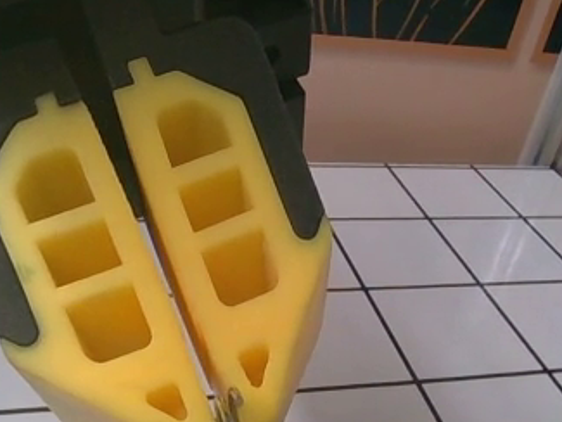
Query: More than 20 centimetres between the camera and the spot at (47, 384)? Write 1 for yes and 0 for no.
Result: 0
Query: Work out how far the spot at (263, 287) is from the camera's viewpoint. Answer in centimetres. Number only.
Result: 11.5
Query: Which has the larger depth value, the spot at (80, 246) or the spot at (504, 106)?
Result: spot at (504, 106)
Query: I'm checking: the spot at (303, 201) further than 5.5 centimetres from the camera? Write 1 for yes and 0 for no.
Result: 1
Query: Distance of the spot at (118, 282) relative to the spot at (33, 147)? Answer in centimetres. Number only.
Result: 2.6
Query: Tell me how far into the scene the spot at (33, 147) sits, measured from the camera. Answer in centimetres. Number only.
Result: 10.7
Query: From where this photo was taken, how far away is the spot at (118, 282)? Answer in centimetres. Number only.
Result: 10.2
